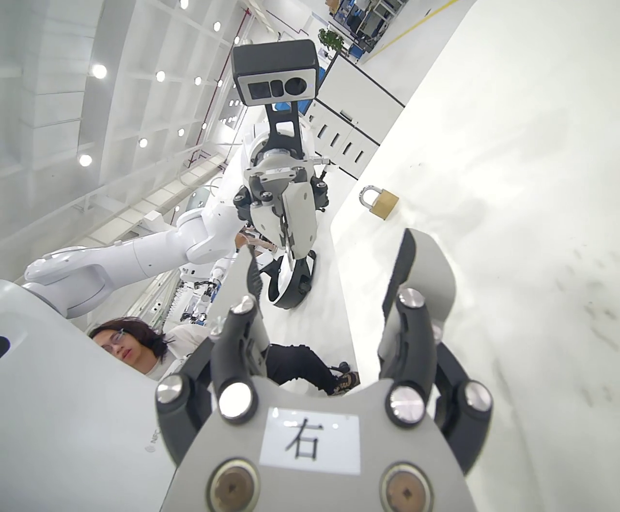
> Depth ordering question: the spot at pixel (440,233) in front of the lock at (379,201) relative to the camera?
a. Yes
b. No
a
